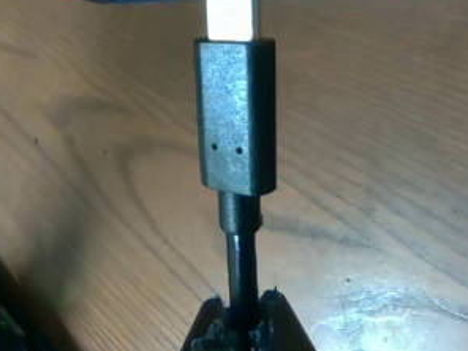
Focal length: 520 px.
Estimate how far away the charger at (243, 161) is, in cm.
9.1
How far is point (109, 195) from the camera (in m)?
0.40
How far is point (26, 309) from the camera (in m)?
0.45
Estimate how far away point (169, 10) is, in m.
0.39
